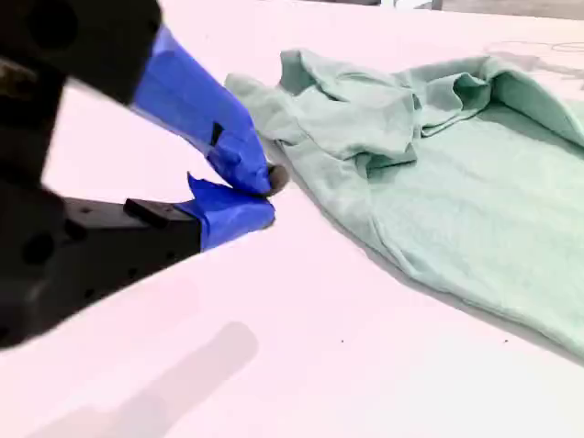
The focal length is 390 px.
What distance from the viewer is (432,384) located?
0.124 metres

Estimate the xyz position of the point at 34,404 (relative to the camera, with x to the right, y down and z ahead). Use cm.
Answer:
(-7.9, 6.3, 13.2)

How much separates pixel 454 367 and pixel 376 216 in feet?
0.241

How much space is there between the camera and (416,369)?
12.8cm

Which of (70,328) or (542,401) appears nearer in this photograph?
(542,401)

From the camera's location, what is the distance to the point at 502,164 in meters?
0.195

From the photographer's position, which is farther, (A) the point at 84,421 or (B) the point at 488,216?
(B) the point at 488,216

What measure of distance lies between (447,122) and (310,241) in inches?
4.70

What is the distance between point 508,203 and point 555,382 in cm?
8.5

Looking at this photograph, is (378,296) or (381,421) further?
(378,296)

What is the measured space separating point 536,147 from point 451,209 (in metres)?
0.070

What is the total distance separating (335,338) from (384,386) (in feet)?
0.077

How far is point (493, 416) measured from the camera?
0.114 metres

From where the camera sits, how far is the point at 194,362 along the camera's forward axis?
0.454 ft

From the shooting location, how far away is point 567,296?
5.40 inches

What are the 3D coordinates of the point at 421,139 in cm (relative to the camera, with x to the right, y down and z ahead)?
(7.3, -5.0, 22.0)

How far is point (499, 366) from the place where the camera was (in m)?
0.126

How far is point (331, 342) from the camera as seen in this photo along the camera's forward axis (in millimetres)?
139

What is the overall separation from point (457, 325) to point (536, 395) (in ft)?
0.100

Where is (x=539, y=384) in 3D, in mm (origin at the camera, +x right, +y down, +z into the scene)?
(75, 55, 120)

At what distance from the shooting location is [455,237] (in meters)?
0.164
